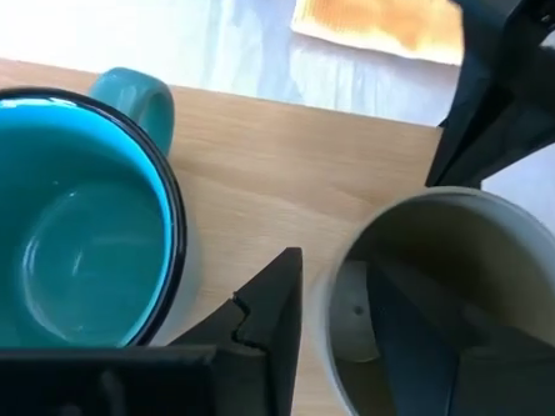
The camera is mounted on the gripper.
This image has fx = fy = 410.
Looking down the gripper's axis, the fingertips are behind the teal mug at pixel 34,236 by 8.6 centimetres.
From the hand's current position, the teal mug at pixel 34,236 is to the left.
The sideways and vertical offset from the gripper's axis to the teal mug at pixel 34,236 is 14.5 centimetres left and 3.4 centimetres down.
